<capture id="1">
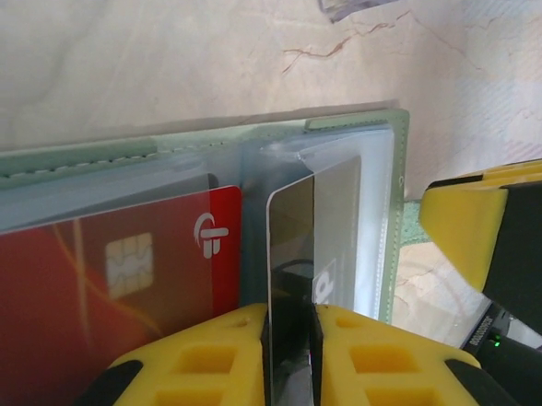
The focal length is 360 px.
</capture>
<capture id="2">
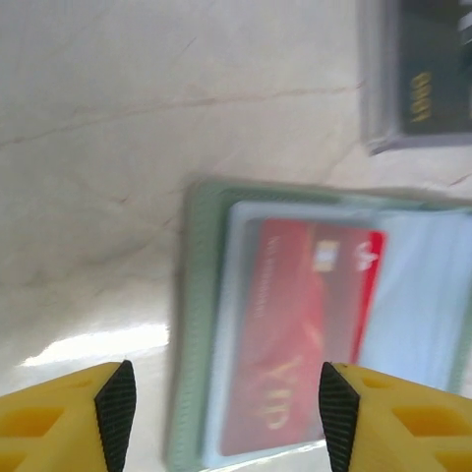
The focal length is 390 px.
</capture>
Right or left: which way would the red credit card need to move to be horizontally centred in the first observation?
right
